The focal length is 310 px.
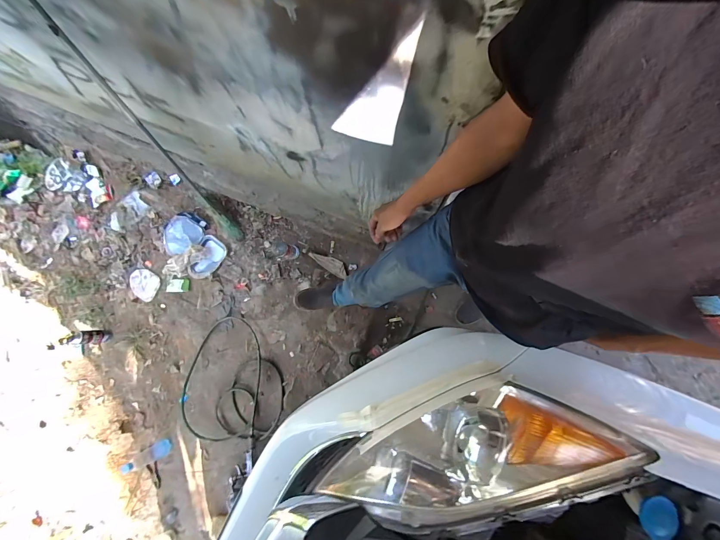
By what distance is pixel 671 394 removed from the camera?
2.153ft

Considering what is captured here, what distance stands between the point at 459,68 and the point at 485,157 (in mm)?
134

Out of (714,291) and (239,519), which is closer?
(714,291)

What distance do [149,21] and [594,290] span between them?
2.806ft

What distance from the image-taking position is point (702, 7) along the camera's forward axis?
166mm

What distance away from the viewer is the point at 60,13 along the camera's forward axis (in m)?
0.672

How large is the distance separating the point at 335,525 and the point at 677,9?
0.770m

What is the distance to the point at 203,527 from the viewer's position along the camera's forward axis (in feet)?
4.540

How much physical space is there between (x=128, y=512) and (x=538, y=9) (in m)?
2.150

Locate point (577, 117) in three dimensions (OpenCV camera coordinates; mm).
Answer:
(166, -116, 235)

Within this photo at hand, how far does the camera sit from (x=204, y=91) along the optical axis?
755 millimetres

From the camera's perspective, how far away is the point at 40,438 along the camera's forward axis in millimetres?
1519

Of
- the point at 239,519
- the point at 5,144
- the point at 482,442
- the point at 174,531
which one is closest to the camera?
the point at 482,442

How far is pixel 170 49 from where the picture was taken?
2.103 ft

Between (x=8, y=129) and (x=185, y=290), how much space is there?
4.788ft

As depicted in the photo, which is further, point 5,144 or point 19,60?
point 5,144

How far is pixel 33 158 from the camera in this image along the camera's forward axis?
1.784 meters

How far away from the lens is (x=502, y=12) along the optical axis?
360 mm

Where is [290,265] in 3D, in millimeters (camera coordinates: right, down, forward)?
(-358, -25, 1571)

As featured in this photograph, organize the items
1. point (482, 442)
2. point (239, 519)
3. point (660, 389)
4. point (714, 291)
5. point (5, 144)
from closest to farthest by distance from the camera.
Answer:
point (714, 291) < point (482, 442) < point (660, 389) < point (239, 519) < point (5, 144)

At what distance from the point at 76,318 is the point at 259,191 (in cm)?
123.6

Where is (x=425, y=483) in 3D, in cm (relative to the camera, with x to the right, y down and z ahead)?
(12.9, 42.1, 60.6)
